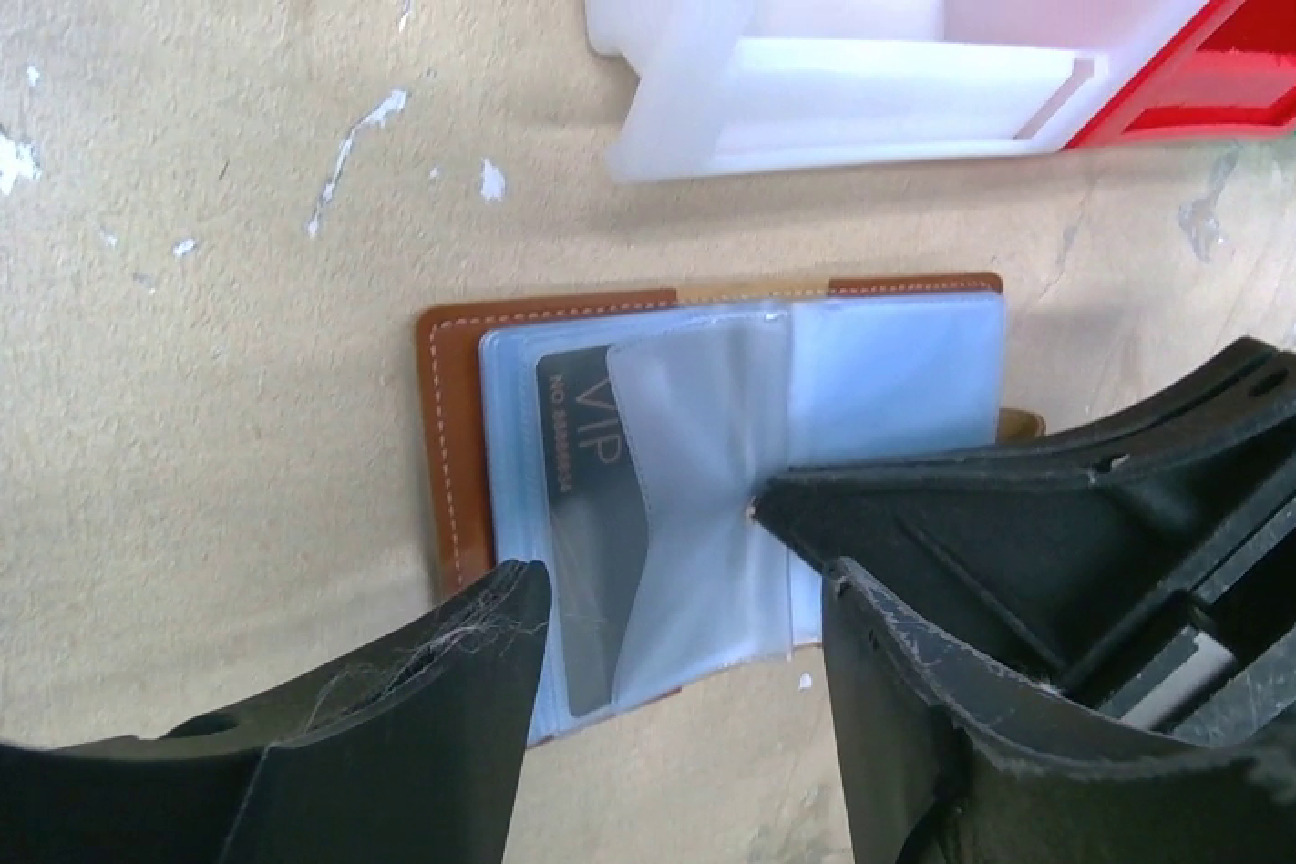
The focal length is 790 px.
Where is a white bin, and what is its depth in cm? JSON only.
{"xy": [788, 82], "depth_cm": 13.4}
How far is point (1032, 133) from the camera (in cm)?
18.2
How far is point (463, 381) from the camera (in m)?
0.15
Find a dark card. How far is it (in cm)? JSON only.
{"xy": [589, 469], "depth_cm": 16.9}
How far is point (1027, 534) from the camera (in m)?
0.17
